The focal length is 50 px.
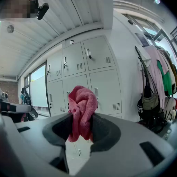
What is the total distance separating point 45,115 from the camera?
1.50 m

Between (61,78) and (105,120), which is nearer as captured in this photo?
(105,120)

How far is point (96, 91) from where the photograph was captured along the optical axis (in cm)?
48.7

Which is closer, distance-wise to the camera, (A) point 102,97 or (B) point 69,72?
(A) point 102,97

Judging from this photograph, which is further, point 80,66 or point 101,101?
point 80,66

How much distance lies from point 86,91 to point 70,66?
524mm

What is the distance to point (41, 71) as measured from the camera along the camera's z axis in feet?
4.94

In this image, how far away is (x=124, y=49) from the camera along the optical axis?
2.659 feet

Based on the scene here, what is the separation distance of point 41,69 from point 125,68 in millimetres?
2581

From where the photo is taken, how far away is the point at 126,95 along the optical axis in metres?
0.82

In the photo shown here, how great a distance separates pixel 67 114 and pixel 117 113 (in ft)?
1.73

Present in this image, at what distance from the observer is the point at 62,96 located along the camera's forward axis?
55.2 centimetres

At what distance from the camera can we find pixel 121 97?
447 millimetres

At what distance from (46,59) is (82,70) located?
6.259 ft

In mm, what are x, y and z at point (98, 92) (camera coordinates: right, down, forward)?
(95, 37, 483)

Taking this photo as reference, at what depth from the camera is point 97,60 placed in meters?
0.48

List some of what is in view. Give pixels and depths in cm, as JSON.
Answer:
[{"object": "cloth", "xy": [82, 111], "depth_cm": 8.5}, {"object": "lockers", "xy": [84, 76], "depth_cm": 50.6}]

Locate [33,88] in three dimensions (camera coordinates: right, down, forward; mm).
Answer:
(-2512, 21, 1646)
